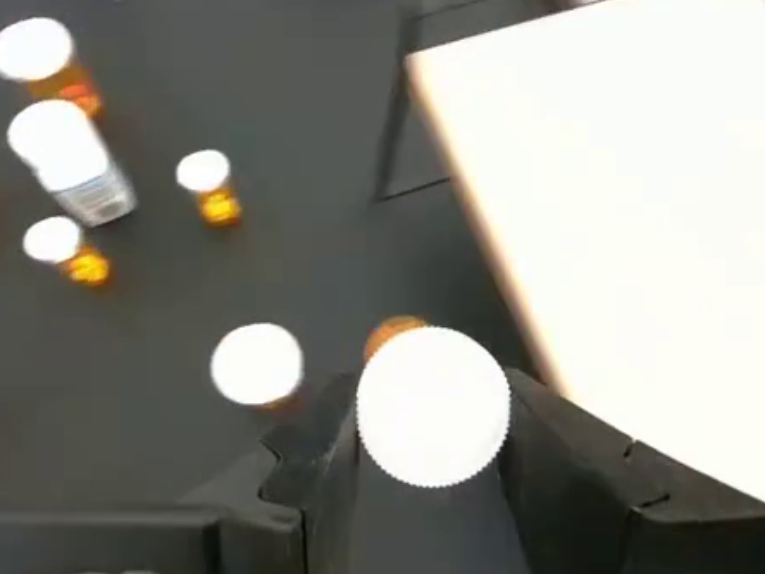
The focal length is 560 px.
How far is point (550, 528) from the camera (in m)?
0.077
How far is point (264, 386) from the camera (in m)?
0.306
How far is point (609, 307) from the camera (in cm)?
24.5
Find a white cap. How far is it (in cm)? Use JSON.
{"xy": [433, 385], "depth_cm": 9.2}
